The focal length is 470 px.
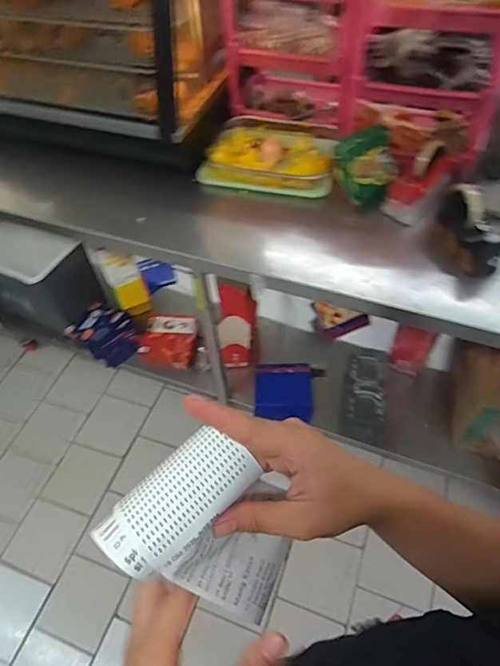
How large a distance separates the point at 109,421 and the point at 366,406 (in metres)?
0.901

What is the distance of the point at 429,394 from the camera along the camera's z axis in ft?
4.982

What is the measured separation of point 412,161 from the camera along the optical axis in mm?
1003

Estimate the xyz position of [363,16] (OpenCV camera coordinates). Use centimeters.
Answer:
(22.8, -63.3, 93.2)

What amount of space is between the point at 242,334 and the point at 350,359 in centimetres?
36.0

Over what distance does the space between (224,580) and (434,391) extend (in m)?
1.418

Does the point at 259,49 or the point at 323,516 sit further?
the point at 259,49

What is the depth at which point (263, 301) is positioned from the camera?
1746 mm

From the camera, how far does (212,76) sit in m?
1.103

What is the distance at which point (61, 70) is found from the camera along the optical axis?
1.194 meters

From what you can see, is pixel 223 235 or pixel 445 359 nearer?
pixel 223 235

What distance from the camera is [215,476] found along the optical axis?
0.269 metres

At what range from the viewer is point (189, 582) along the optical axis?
26.7 centimetres

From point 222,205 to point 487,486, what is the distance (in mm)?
1074

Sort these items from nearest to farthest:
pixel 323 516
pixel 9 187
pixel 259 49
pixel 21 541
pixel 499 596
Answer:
pixel 323 516, pixel 499 596, pixel 259 49, pixel 9 187, pixel 21 541

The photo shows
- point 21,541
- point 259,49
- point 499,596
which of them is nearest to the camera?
point 499,596

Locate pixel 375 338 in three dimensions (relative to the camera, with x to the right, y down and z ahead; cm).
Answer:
(40.5, 1.7, 151.0)

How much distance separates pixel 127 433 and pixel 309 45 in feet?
4.294

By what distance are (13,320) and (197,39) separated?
4.068 ft

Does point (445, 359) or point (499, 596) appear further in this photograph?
point (445, 359)

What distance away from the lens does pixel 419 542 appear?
33.0cm

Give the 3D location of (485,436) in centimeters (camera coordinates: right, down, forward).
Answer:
(64.2, 28.2, 127.2)

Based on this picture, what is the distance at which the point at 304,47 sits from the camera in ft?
3.525
